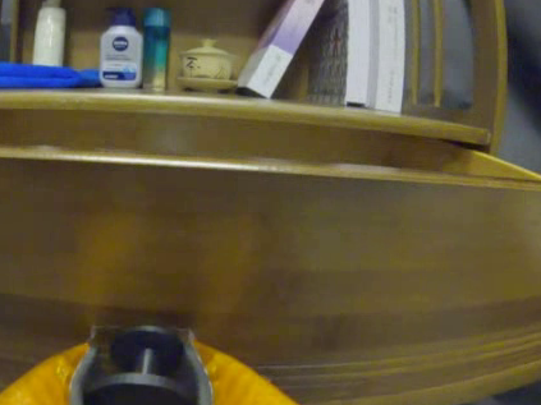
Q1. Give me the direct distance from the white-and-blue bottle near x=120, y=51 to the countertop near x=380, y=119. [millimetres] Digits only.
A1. 402

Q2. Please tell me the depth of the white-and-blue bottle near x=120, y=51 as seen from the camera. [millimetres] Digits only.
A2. 517

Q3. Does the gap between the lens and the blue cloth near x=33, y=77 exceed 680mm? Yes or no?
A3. No

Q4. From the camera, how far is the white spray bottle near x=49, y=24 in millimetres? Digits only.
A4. 475

